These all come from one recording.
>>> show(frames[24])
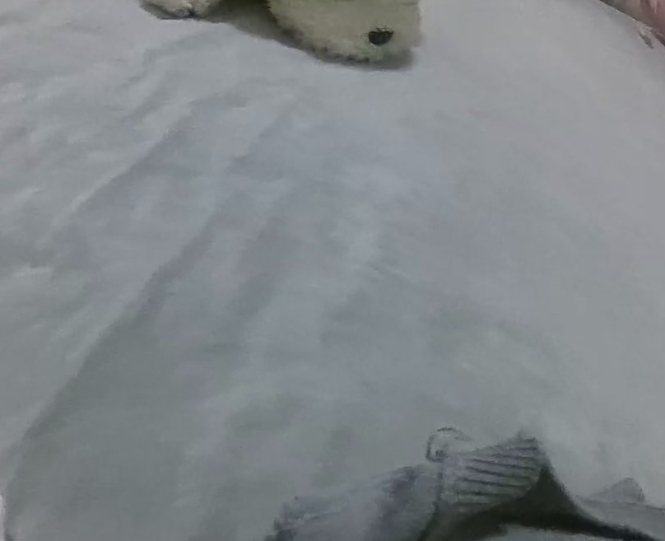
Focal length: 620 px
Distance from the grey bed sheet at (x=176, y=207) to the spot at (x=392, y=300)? 9.6 centimetres
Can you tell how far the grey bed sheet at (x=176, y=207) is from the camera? 25.0 centimetres
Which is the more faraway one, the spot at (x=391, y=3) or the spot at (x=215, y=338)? the spot at (x=391, y=3)
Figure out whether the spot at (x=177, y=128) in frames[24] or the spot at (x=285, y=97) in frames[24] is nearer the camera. the spot at (x=177, y=128) in frames[24]
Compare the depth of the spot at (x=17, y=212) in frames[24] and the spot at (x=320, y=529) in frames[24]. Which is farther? the spot at (x=17, y=212) in frames[24]
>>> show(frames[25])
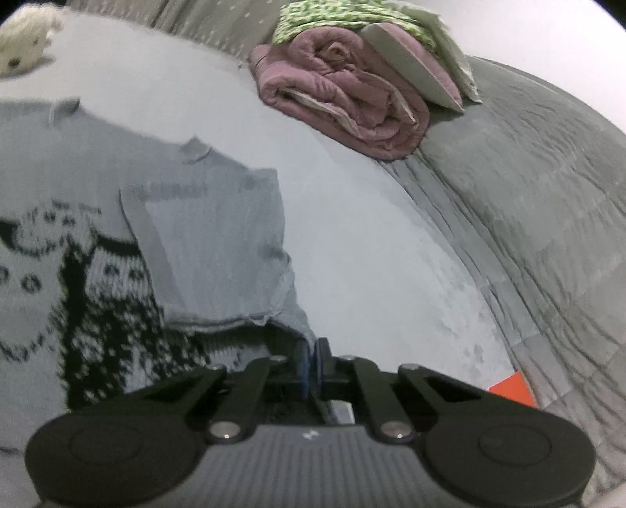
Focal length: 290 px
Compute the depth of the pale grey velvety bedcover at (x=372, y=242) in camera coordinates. 38.7 centimetres
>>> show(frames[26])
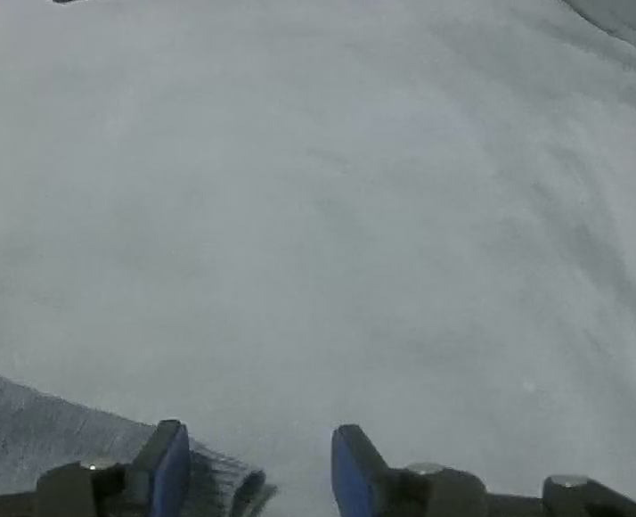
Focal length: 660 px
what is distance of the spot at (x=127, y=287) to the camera 21.8 centimetres
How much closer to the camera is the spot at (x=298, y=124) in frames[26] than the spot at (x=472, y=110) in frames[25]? 41.3 centimetres
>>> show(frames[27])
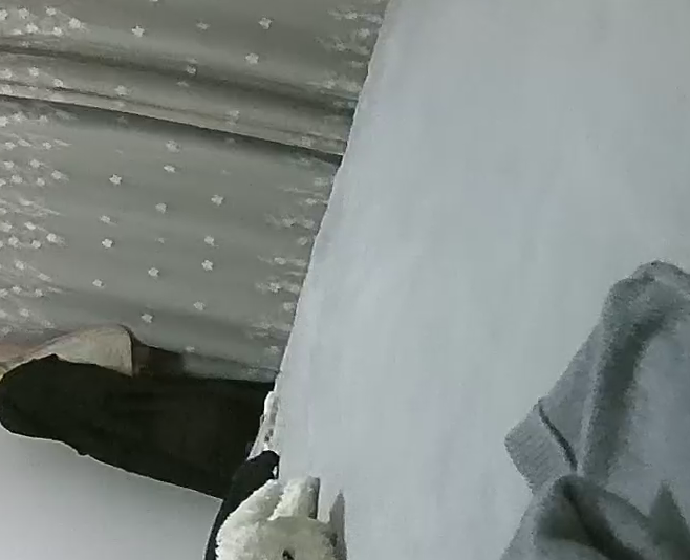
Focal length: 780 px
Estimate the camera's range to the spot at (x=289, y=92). 232.7 centimetres
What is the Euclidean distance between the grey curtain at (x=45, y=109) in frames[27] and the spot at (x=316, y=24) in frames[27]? 87.2 centimetres
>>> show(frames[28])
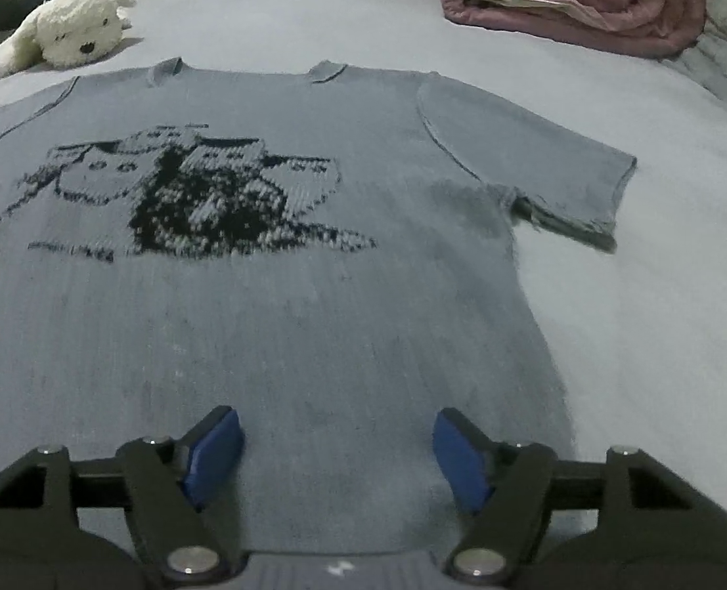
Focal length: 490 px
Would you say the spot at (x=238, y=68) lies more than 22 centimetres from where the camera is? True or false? true
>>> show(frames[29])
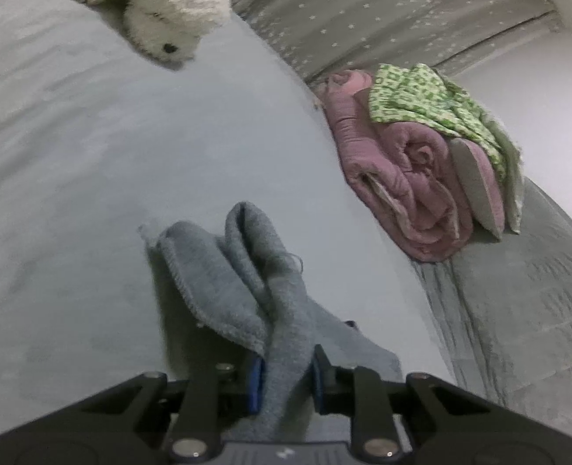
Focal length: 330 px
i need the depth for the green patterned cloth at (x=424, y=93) 94.5 centimetres
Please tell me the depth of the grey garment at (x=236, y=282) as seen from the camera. 16.8 centimetres
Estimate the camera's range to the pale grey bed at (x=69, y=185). 16.3 centimetres
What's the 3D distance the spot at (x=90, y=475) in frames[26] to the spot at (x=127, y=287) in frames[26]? 13.1 centimetres
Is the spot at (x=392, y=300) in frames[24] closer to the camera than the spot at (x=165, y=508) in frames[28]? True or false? false
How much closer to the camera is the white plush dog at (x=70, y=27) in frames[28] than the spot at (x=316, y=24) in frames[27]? 176.8 centimetres
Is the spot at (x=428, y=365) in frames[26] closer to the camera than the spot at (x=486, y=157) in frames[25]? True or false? true
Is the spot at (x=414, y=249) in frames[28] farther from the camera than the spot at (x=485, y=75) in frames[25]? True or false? false
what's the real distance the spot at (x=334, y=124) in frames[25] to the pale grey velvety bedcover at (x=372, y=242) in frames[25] 49.0 centimetres
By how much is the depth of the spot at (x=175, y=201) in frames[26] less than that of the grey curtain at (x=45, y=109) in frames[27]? 204.8 centimetres
